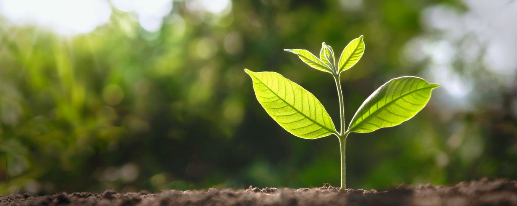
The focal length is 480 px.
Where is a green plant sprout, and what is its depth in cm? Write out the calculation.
Pixel: (314, 113)
Edge pixels: (257, 97), (426, 102)
Span in pixels = sqrt((426 - 257)**2 + (102 - 97)**2) = 169 px
Real span ~ 10.2 cm
Depth = focal length * real span / span in pixels = 480 * 10.2 / 169 = 29.0 cm
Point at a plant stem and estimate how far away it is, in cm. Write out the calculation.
Pixel: (341, 132)
Edge pixels: (338, 74), (345, 188)
Span in pixels = sqrt((345 - 338)**2 + (188 - 74)**2) = 114 px
Real span ~ 7.0 cm
Depth = focal length * real span / span in pixels = 480 * 7.0 / 114 = 29.5 cm
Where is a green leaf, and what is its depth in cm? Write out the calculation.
Pixel: (392, 104)
Edge pixels: (348, 129), (437, 84)
Span in pixels = sqrt((437 - 348)**2 + (129 - 84)**2) = 100 px
Real span ~ 5.9 cm
Depth = focal length * real span / span in pixels = 480 * 5.9 / 100 = 28.3 cm
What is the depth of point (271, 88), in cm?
28.9
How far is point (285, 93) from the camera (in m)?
0.290
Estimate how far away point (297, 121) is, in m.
0.295
